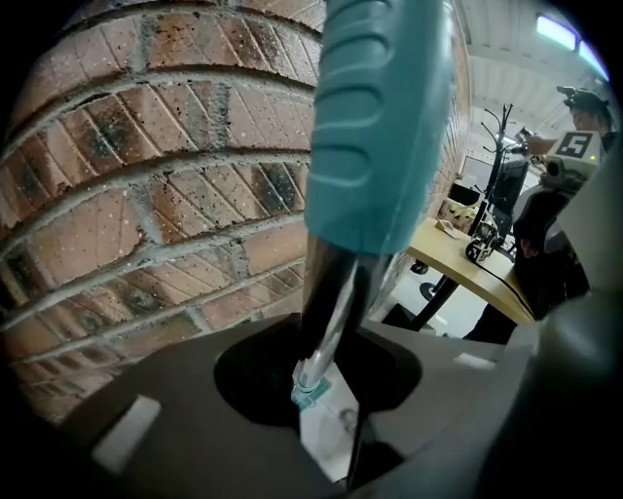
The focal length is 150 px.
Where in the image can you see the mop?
(384, 128)

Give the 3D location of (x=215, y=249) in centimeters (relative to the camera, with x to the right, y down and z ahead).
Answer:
(-8.4, 0.4, 11.3)

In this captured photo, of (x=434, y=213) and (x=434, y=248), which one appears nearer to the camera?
(x=434, y=248)

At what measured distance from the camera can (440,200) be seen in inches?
40.71

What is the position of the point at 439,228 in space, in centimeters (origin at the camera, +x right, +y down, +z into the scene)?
(69.7, -9.4, 66.1)

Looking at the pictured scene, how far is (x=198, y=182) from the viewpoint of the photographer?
8.2 centimetres

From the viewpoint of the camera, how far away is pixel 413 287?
127.1 cm

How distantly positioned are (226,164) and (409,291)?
1588 mm

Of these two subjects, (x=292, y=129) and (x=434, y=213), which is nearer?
(x=292, y=129)

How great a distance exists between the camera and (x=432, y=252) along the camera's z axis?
1.450ft

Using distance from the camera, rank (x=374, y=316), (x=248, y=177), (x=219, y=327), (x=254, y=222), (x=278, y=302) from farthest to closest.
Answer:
(x=374, y=316), (x=278, y=302), (x=219, y=327), (x=254, y=222), (x=248, y=177)

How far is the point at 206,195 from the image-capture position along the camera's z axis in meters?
0.090

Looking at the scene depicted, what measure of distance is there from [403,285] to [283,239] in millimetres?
1522

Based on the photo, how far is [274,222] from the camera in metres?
0.140

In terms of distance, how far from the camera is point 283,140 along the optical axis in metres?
0.106

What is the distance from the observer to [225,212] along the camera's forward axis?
0.105 meters

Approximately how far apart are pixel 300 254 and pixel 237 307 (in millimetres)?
103

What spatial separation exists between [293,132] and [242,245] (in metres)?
0.111
